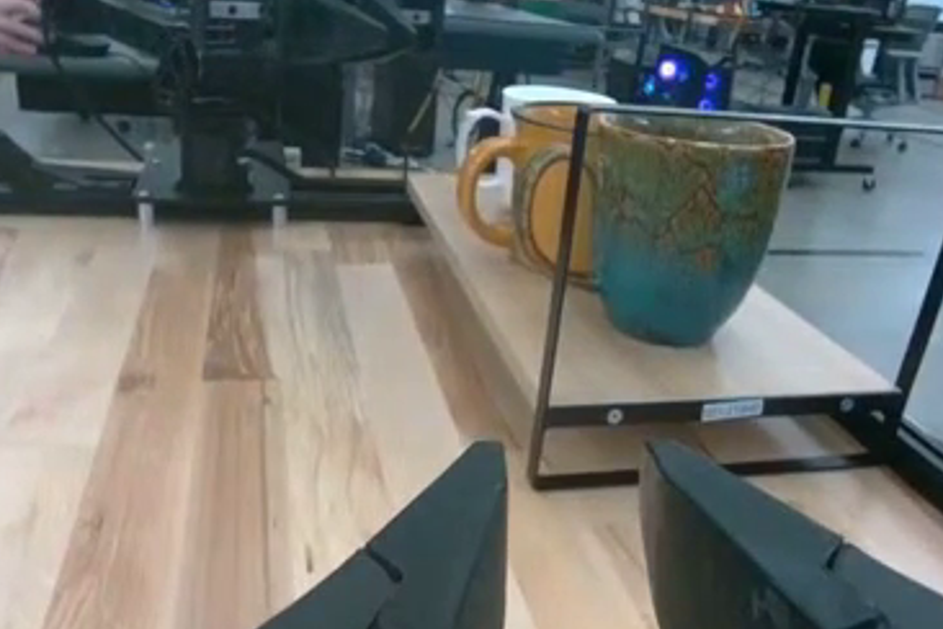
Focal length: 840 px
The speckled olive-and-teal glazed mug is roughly 9.0 cm across.
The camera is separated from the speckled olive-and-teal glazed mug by 40.4 cm.
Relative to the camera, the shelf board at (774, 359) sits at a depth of 45.9 cm.
